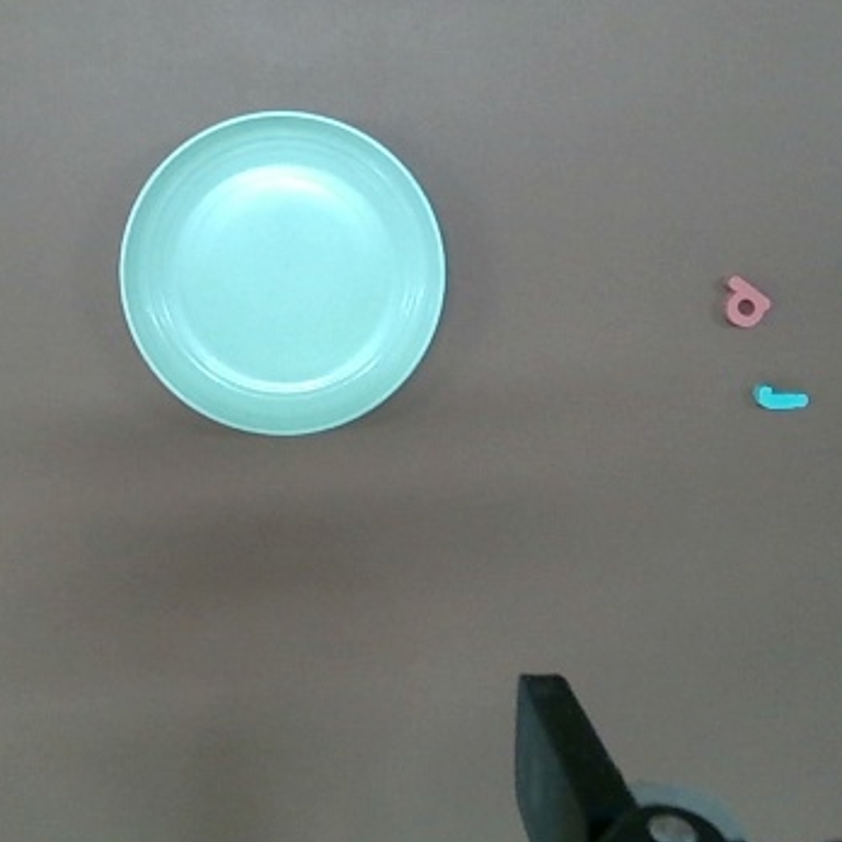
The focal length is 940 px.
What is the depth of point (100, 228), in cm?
58.9
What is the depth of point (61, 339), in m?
0.601
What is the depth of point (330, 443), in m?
0.612
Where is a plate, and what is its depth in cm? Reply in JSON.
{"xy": [281, 269], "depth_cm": 58.9}
